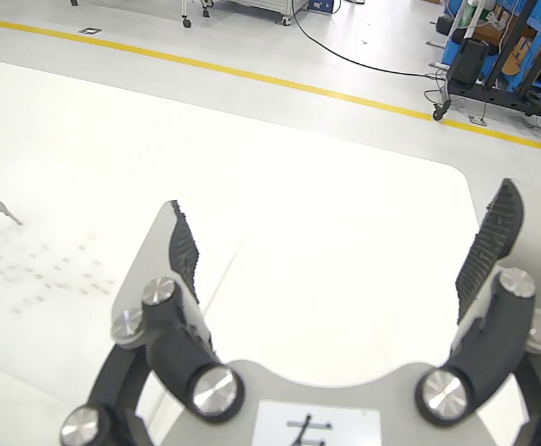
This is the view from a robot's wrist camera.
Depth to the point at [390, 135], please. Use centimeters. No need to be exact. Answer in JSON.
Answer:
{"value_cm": 176}
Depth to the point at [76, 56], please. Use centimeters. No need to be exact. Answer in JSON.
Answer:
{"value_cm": 212}
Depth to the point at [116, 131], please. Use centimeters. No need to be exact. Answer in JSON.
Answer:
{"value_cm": 47}
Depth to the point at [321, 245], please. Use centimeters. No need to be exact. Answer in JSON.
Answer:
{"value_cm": 37}
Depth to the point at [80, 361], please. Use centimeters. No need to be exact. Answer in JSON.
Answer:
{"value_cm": 29}
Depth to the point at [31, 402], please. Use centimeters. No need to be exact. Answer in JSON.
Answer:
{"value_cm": 27}
